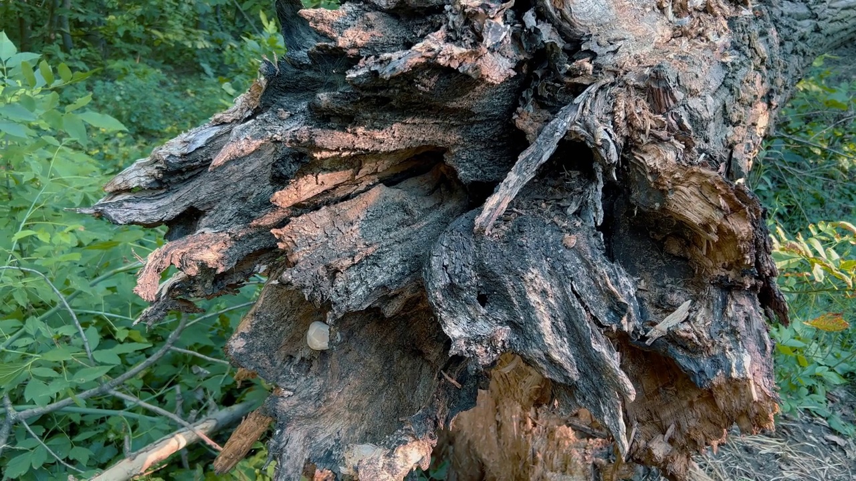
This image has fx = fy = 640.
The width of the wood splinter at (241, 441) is 0.027 m.
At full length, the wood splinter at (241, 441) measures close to 0.090 m.
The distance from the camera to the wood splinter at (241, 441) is 0.733 m.
